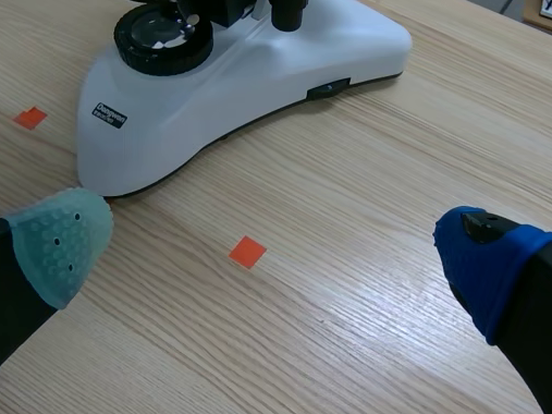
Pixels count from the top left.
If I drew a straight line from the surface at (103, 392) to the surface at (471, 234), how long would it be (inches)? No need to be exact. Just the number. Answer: 9
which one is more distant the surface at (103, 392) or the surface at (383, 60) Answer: surface at (383, 60)
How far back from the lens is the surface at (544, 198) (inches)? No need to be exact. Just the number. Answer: 13
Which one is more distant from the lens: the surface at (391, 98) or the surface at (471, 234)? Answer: surface at (391, 98)
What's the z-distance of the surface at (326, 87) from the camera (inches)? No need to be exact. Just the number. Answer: 14
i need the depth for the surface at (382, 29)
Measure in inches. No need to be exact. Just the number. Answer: 14
